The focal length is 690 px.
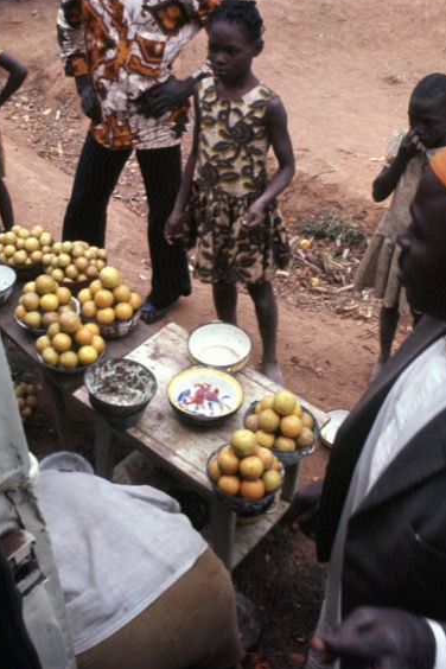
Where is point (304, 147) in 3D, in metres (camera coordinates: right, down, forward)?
(0.82, -1.88, 6.80)

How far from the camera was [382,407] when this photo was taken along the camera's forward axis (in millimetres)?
1856

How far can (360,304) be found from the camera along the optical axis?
5.44 meters

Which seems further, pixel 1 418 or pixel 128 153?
pixel 128 153

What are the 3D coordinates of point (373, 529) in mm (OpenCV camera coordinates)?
(348, 451, 1626)

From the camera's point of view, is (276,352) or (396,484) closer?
(396,484)

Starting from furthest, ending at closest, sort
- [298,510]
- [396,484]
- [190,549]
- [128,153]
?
[128,153]
[298,510]
[190,549]
[396,484]

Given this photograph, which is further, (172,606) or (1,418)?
(172,606)

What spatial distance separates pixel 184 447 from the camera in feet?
9.87

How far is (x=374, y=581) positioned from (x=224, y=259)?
2.47 m

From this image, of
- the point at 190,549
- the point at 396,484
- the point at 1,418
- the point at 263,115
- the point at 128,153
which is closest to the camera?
the point at 1,418

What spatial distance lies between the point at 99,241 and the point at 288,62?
15.8 feet

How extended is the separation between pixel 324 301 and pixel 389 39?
5.34 metres

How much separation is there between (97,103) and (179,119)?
0.53 m

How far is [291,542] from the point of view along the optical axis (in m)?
3.47

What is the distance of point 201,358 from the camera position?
3414 mm

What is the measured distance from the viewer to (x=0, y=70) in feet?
26.9

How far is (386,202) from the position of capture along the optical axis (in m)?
6.05

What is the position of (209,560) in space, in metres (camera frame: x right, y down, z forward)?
(-0.04, 0.59, 1.85)

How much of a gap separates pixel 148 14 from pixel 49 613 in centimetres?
342

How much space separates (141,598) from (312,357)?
124 inches

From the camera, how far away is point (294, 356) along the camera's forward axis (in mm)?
4736

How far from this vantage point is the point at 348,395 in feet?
14.6
